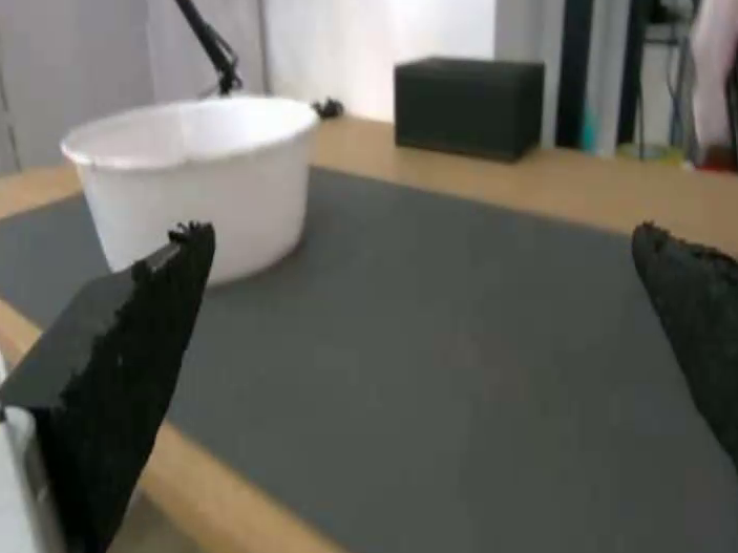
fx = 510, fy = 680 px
Depth reading at the spot at (466, 543)? A rough figure will do. Tell me briefly. Answer: I'd say 257 millimeters.
Depth reading at the spot at (228, 472)? A rough figure will do. Tell me briefly. Answer: I'd say 307 millimeters.
Depth reading at the spot at (456, 186)? A rough figure will do. Tell me briefly. Answer: I'd say 658 millimeters.
Depth reading at the spot at (636, 353)? A rough figure will do. Tell me briefly. Answer: I'd say 364 millimeters.
Depth reading at the spot at (101, 169)? A rough figure will do. Tell me briefly. Answer: I'd say 410 millimeters.
Depth reading at the spot at (387, 344)? A rough figure will do. Tell me briefly. Answer: I'd say 391 millimeters.
What's the distance between the spot at (387, 344) and the spot at (636, 353)? A rough figure will do. Tell me briefly. Answer: Close to 180 millimeters.
